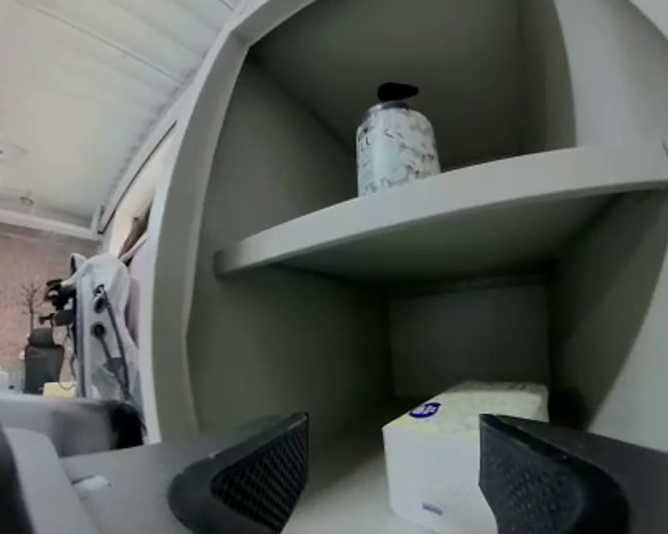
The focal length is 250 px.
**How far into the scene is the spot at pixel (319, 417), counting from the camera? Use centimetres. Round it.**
It's roughly 26 cm from the lens.

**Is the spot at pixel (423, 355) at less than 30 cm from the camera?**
no

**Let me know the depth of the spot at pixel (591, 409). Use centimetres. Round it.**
Close to 13 cm.

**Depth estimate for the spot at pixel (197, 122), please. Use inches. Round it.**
Its depth is about 7 in.

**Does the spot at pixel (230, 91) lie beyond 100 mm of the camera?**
yes

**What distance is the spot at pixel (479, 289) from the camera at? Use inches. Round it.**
About 15 in.

